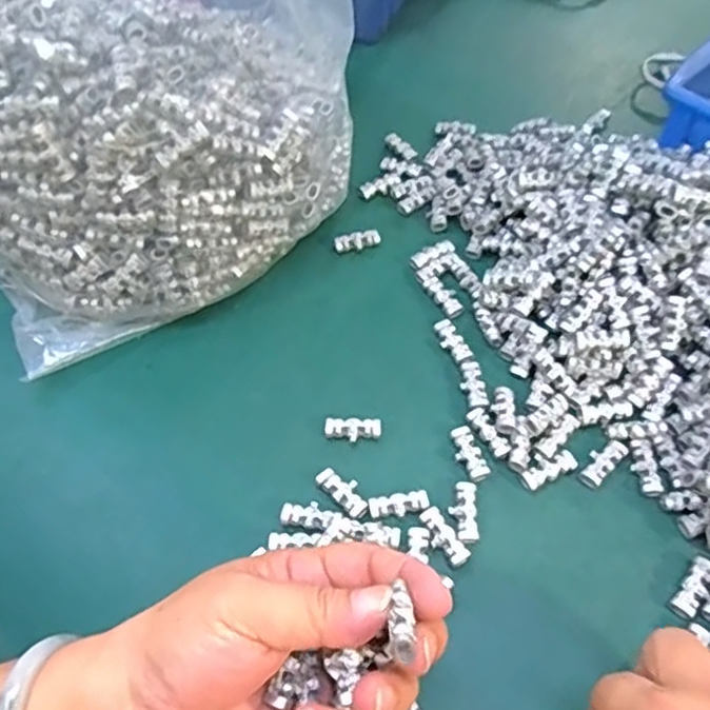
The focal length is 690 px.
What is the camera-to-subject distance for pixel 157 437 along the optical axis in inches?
14.65

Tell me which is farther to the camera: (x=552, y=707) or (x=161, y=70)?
(x=161, y=70)

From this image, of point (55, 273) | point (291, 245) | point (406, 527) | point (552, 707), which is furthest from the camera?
point (291, 245)

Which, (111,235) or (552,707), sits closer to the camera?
(552,707)

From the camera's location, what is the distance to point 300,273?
447 mm

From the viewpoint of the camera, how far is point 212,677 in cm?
22.7

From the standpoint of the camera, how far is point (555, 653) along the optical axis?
310 mm

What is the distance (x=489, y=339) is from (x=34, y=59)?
0.28 m

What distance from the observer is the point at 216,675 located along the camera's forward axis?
0.744 feet

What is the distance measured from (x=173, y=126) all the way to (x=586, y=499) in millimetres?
283

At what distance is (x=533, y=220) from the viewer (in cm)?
42.7

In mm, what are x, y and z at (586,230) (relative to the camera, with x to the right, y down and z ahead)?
(135, -73, 402)

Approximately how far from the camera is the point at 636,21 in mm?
612

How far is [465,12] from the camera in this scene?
630mm

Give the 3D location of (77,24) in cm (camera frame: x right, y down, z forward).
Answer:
(-14.4, -17.1, 35.8)

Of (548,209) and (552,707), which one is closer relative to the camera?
(552,707)

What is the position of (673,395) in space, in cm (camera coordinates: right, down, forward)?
(17.4, 2.2, 37.7)

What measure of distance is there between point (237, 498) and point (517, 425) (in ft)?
0.50

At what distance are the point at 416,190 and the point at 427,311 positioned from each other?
0.343 feet

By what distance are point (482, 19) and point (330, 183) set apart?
0.30 m

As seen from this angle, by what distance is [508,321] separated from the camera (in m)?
0.41

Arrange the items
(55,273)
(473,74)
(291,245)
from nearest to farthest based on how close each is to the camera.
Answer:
(55,273) → (291,245) → (473,74)

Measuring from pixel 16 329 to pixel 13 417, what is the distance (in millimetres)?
53
